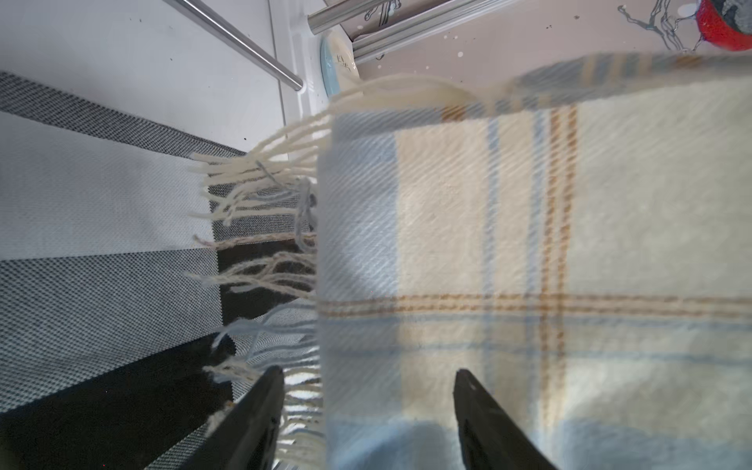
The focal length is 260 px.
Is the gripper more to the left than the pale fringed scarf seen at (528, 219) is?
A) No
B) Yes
B
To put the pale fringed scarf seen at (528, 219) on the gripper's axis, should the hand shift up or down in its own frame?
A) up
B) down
A
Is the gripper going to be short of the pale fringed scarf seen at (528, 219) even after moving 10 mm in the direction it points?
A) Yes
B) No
A
